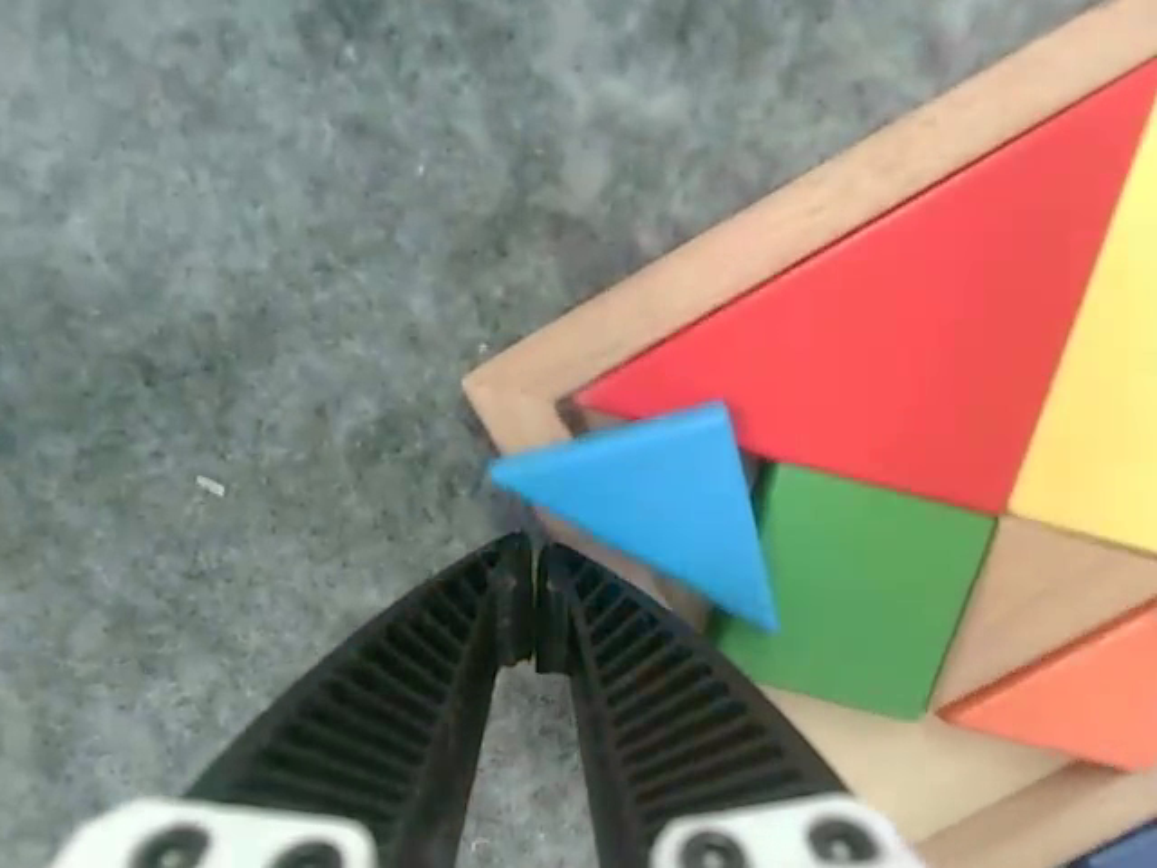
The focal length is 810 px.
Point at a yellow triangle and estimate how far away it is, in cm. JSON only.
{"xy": [1112, 416], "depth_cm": 12.4}
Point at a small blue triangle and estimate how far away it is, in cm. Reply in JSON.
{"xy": [660, 507], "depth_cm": 11.7}
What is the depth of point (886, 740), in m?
0.14
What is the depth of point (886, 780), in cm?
14.1
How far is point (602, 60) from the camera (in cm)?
12.0
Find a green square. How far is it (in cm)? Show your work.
Position in the image: (859, 586)
Opposite edges: (820, 699), (875, 488)
Apparent size = sqrt((875 - 820)**2 + (699 - 488)**2) = 218 px
Physical size ~ 3.5 cm
Distance = focal length * physical size / apparent size = 810 * 3.5 / 218 = 13.0 cm
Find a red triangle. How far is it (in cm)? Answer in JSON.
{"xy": [904, 344], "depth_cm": 12.0}
